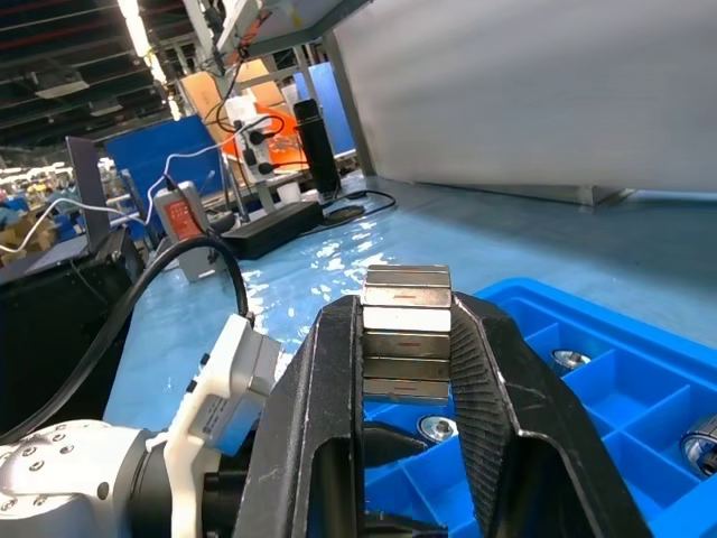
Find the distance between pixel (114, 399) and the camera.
51.0 cm
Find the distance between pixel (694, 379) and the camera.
24.2 cm
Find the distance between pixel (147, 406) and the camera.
47.4 cm
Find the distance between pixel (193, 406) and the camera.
17.2 cm
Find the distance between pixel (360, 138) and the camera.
128.7 cm
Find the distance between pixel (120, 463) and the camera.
18.1 cm
